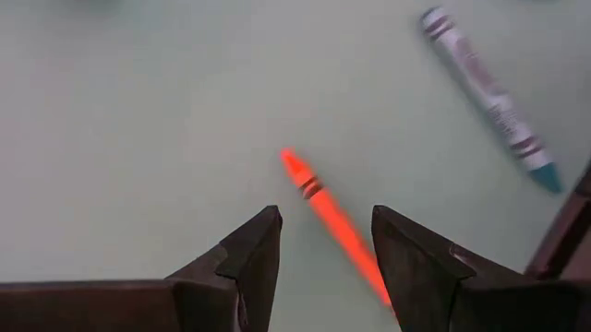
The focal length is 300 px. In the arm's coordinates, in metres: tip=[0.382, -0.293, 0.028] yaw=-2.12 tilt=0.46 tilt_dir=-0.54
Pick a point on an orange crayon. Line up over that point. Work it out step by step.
Orange crayon: pixel (334, 222)
Where the gripper would land: (322, 218)
Offset right in the picture ≈ 0.005 m
Offset up in the picture ≈ -0.003 m
Picture right, in the arm's axes = (cos(yaw), sin(yaw)) = (cos(-2.12), sin(-2.12)) = (-0.522, -0.853)
Picture up, in the arm's axes = (-sin(yaw), cos(yaw)) = (0.853, -0.522)
Move = offset right · picture right + offset up · picture up = 0.005 · (-0.522, -0.853) + (-0.003) · (0.853, -0.522) = (-0.005, -0.003) m
New position = tip + move = (0.382, -0.293) + (-0.005, -0.003) = (0.377, -0.296) m
Distance to move = √((-0.005)² + (-0.003)²) = 0.006 m
Lined up to begin with (within 0.02 m)? 0.006 < 0.02, so yes
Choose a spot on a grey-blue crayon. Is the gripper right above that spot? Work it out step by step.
Grey-blue crayon: pixel (488, 97)
Where the gripper would land: (322, 218)
Offset right in the picture ≈ 0.069 m
Offset up in the picture ≈ 0.049 m
Picture right, in the arm's axes = (cos(yaw), sin(yaw)) = (cos(-2.12), sin(-2.12)) = (-0.522, -0.853)
Picture up, in the arm's axes = (-sin(yaw), cos(yaw)) = (0.853, -0.522)
Move = offset right · picture right + offset up · picture up = 0.069 · (-0.522, -0.853) + 0.049 · (0.853, -0.522) = (0.006, -0.084) m
New position = tip + move = (0.382, -0.293) + (0.006, -0.084) = (0.388, -0.377) m
Distance to move = √(0.006² + (-0.084)²) = 0.084 m
Lined up (within 0.02 m)? 0.084 ≥ 0.02, so no
